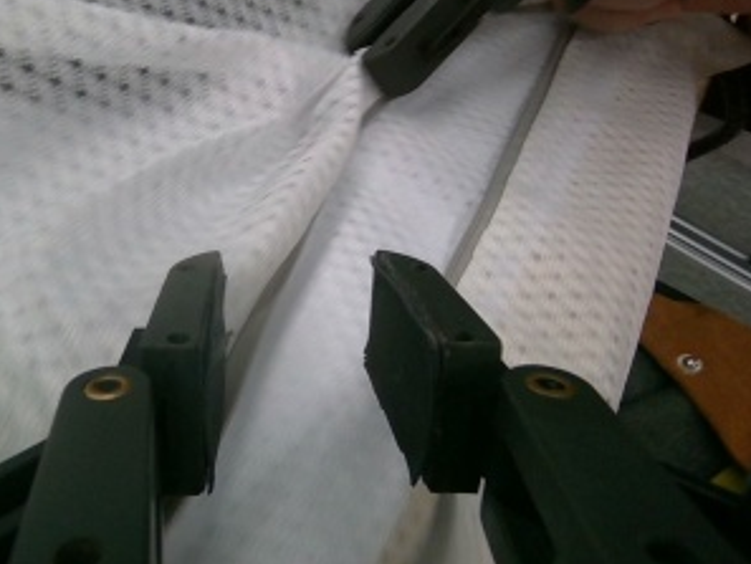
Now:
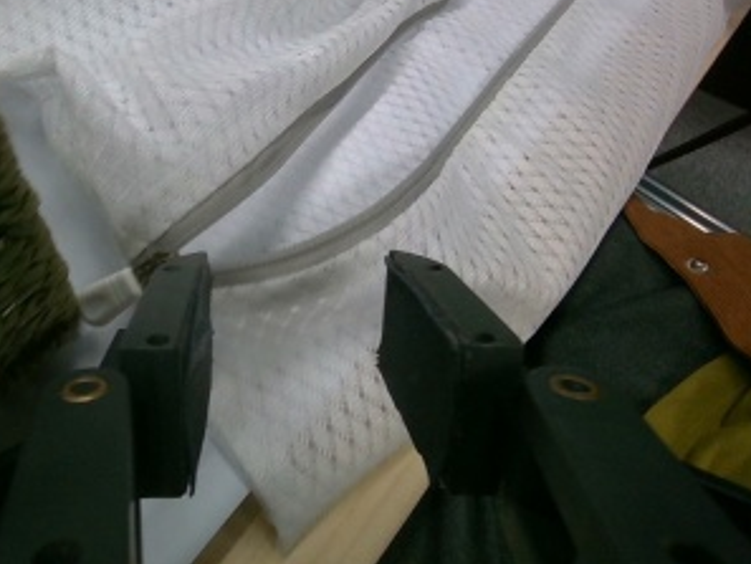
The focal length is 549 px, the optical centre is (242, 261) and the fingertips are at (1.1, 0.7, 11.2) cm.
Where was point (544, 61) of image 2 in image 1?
[523, 190]
